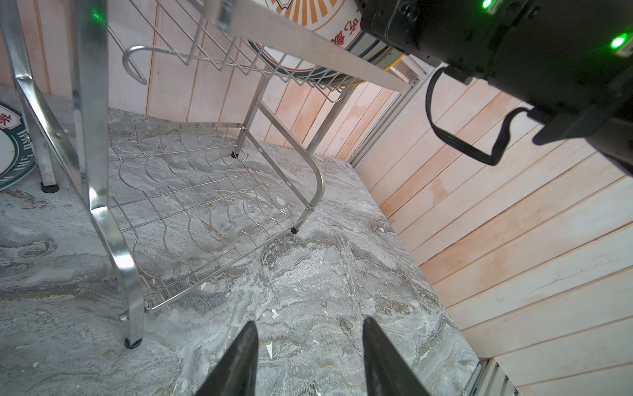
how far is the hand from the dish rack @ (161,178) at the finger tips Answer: about 40.9 centimetres
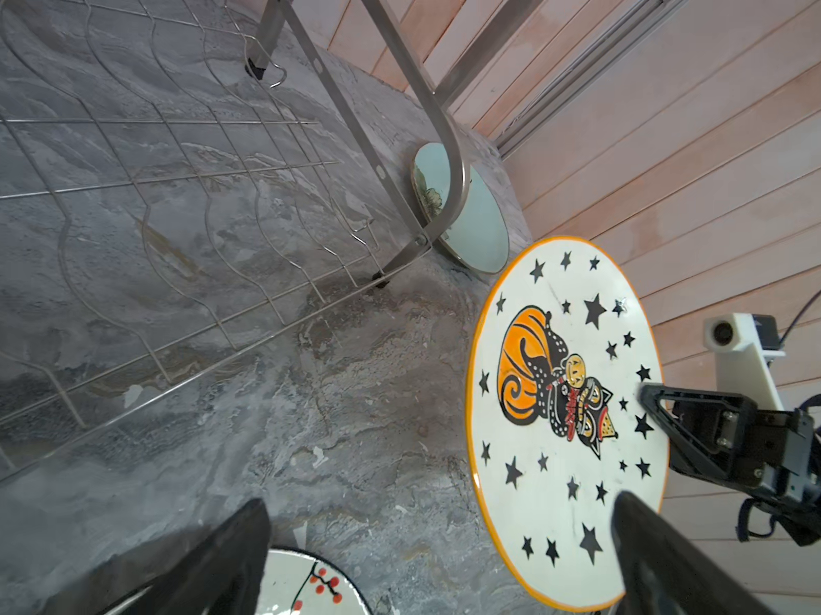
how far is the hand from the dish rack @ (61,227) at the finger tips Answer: about 26.3 centimetres
